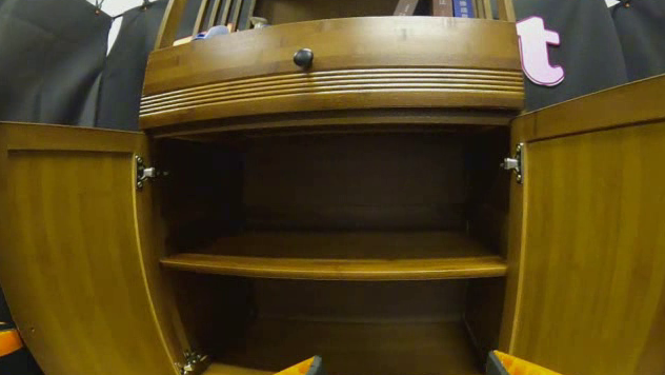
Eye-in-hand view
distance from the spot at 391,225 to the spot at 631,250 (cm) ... 66.5
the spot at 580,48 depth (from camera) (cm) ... 86.8
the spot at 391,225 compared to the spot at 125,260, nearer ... spot at 125,260
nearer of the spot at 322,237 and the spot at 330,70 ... spot at 330,70
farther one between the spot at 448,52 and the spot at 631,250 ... spot at 448,52
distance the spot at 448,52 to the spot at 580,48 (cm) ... 93.0
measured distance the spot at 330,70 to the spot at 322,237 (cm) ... 41.8
